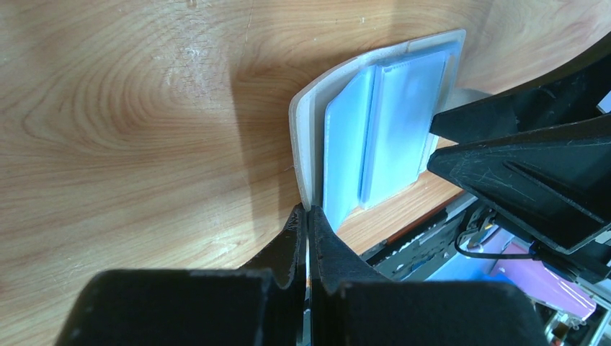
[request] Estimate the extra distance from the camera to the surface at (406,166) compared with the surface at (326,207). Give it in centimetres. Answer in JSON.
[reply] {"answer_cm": 6.1}
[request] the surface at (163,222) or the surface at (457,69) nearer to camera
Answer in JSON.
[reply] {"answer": "surface at (163,222)"}
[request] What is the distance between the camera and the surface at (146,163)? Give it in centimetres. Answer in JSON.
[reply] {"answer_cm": 11.7}
